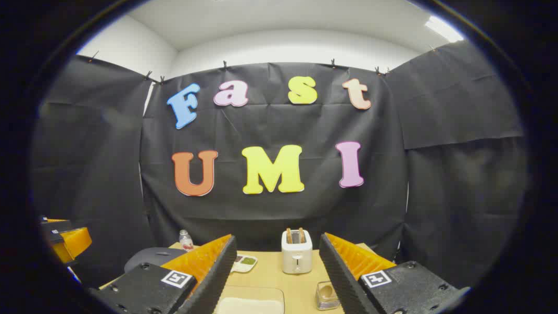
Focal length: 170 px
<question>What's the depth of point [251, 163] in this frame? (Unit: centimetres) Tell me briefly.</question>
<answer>Point [251, 163] is at a depth of 100.7 centimetres.</answer>
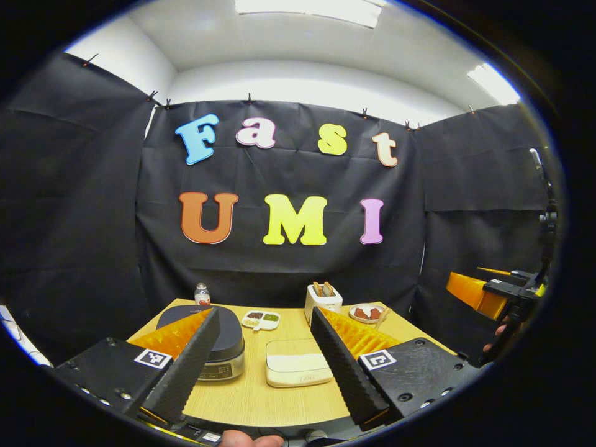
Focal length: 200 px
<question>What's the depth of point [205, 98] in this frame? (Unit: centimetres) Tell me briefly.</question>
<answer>Point [205, 98] is at a depth of 94.4 centimetres.</answer>
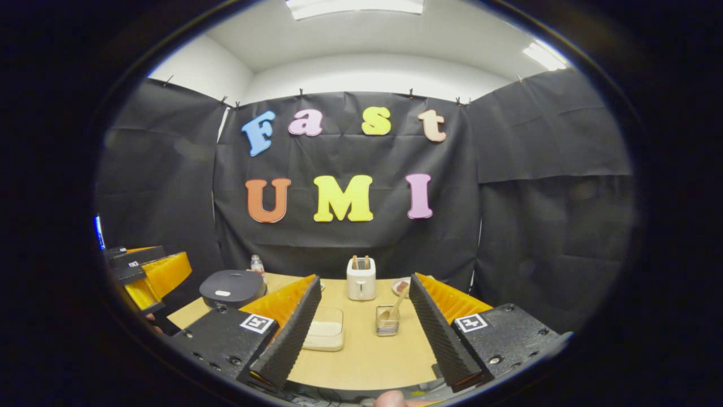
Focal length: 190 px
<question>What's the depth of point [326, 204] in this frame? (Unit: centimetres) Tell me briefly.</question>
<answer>Point [326, 204] is at a depth of 110.5 centimetres.</answer>
